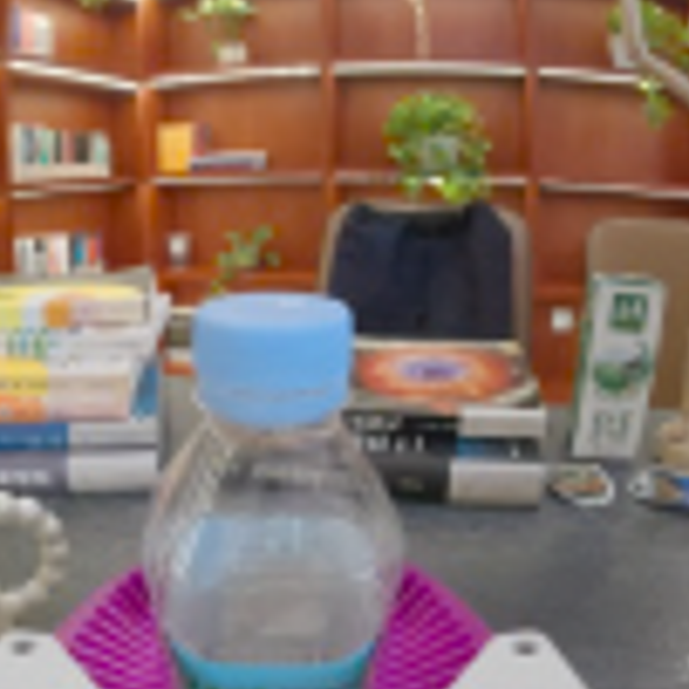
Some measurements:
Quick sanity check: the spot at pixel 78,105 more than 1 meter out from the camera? Yep.
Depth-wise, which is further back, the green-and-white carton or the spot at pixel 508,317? The spot at pixel 508,317.
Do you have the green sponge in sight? Nope.
